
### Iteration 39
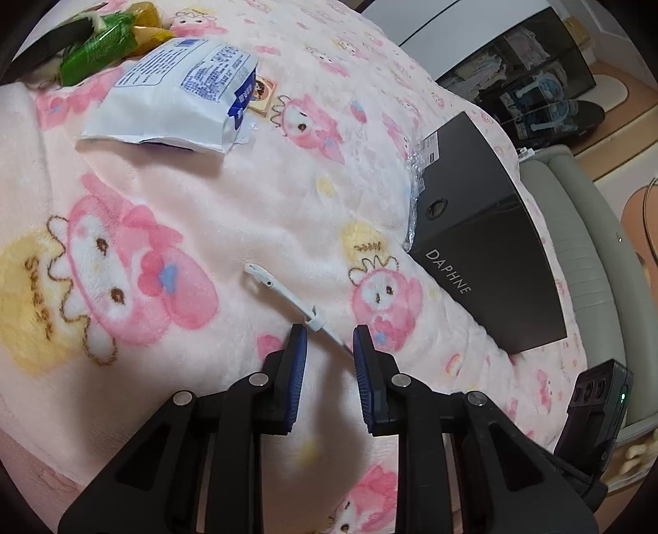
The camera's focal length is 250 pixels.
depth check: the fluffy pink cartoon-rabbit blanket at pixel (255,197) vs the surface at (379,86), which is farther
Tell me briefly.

Farther: the surface at (379,86)

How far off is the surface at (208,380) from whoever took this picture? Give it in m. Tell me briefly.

The surface at (208,380) sits about 0.083 m away.

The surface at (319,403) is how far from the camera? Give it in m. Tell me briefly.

0.113 m or so.

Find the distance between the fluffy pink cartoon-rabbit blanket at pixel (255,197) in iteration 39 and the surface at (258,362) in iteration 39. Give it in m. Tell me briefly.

Somewhere around 0.085 m.


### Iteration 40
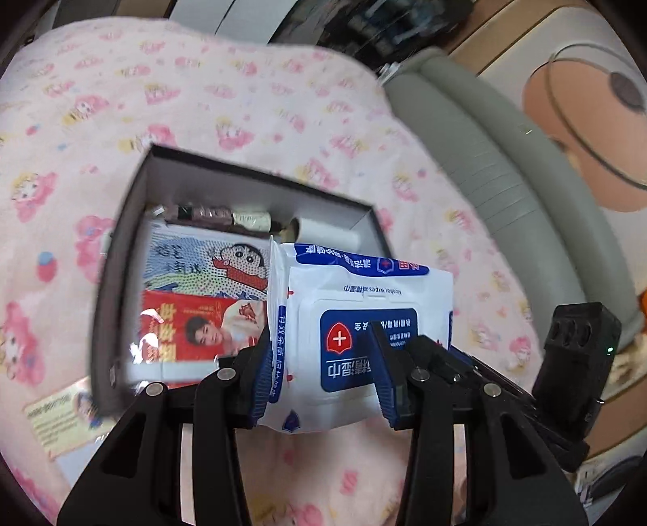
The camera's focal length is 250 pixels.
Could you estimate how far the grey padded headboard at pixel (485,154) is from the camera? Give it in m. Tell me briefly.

0.686 m from the camera.

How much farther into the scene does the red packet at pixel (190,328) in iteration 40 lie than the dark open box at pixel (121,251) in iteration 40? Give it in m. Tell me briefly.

by 0.034 m

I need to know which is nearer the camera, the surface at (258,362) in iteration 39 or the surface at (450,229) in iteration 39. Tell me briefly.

The surface at (258,362) in iteration 39 is in front.

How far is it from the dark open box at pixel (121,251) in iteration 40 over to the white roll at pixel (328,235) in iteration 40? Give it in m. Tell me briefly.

It comes to 0.248 m.

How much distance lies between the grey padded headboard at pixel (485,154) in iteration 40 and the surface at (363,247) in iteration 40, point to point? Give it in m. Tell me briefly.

Straight line: 0.728 m.

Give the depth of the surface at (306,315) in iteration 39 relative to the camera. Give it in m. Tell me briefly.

Looks like 0.124 m.

